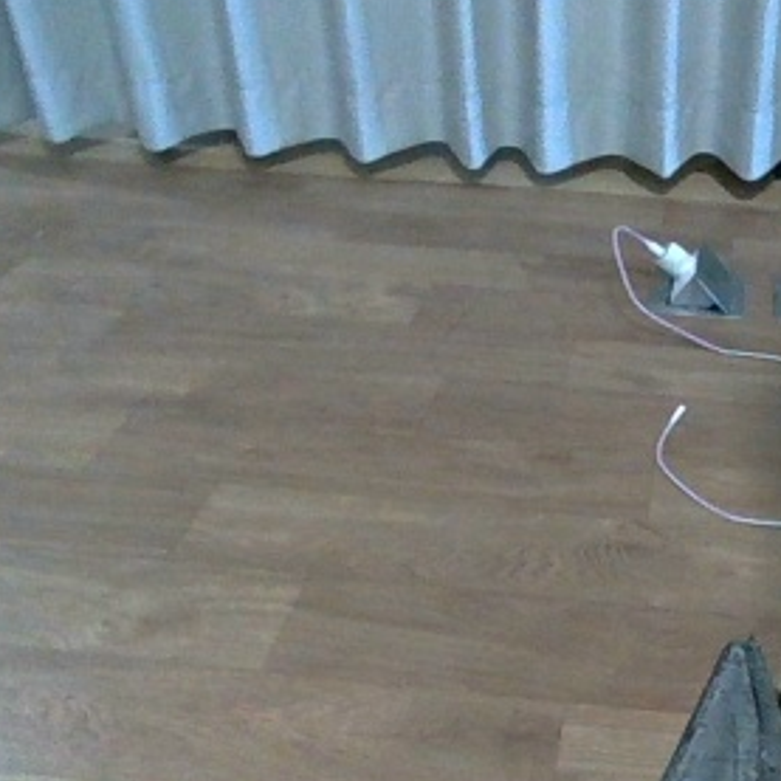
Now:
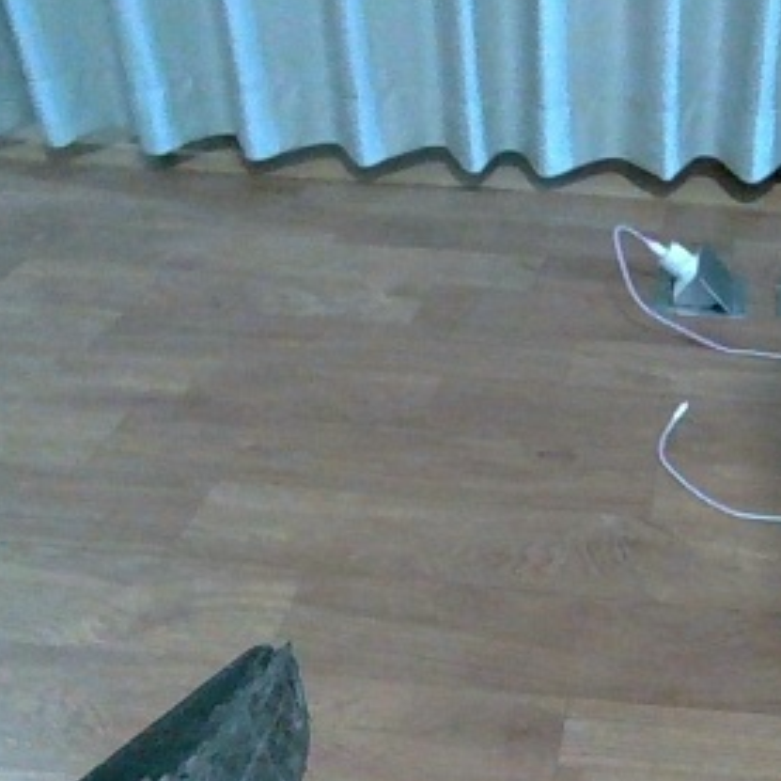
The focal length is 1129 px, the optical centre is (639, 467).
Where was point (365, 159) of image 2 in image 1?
[364, 155]
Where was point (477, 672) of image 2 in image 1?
[477, 678]
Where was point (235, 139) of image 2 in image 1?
[235, 135]
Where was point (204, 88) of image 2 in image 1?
[203, 84]
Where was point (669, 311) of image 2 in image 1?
[666, 311]
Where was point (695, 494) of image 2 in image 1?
[692, 499]
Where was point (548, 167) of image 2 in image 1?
[547, 164]
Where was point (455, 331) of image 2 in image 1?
[454, 332]
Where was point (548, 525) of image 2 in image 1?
[547, 530]
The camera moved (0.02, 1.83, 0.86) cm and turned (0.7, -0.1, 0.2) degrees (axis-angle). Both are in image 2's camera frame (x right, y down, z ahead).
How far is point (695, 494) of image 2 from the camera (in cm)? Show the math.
Same point in image 1: (692, 499)
Lens distortion: small
With the camera's turn undone = (692, 499) rotated by (-0.7, 0.1, -0.2) degrees = (694, 513)
Parallax in y = 513 - 494 = 19 px
Pixels from centre = 513 - 467 = 46 px
Depth = (focal length * move down - pixels from centre * move ahead) / parallax = (1129 * 1.83 - 46 * 0.86) / 19 = (2066.07 - 39.56) / 19 = 2026.51 / 19 = 106.7 cm
